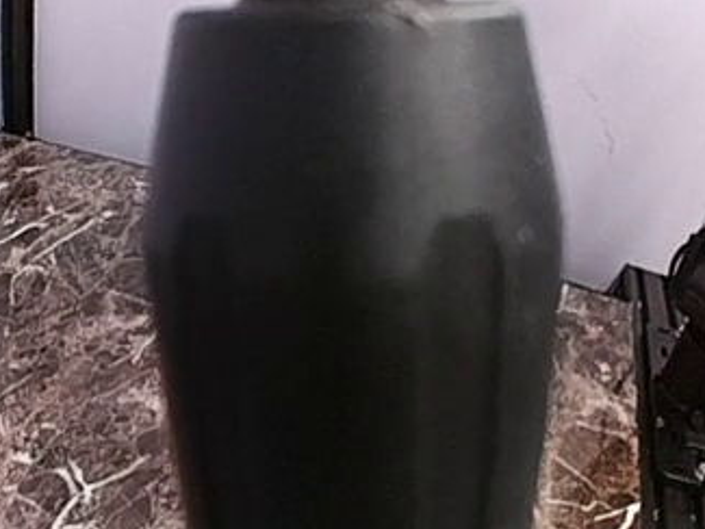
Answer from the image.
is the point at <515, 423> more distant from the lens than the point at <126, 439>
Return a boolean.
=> False
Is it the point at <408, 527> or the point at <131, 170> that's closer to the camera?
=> Looks like the point at <408, 527>.
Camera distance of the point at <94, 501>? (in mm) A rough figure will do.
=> I'd say 391 mm.
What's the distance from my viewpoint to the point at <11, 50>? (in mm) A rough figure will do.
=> 790 mm, roughly.
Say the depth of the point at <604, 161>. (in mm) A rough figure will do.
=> About 702 mm from the camera.
